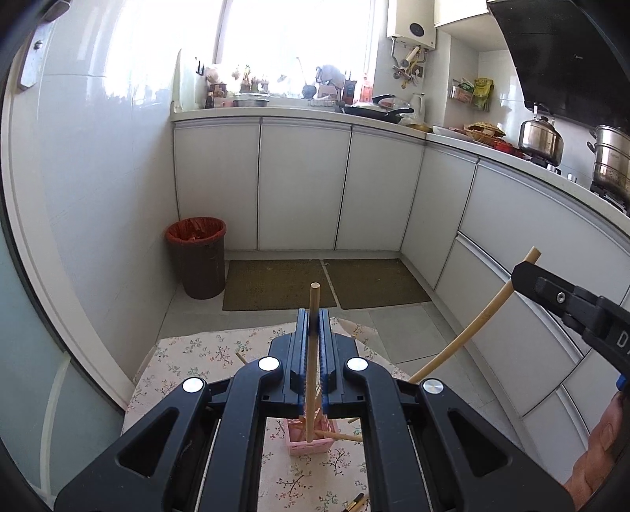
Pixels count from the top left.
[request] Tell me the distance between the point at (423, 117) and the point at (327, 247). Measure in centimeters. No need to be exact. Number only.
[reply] 114
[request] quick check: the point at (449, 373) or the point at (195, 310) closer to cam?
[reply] point at (449, 373)
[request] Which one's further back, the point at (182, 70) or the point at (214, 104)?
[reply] point at (214, 104)
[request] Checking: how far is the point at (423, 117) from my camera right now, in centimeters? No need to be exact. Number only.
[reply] 135
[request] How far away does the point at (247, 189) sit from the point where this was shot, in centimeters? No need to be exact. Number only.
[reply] 105
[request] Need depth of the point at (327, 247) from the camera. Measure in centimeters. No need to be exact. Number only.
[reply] 130
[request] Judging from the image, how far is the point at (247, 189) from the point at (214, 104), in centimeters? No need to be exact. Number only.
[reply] 71
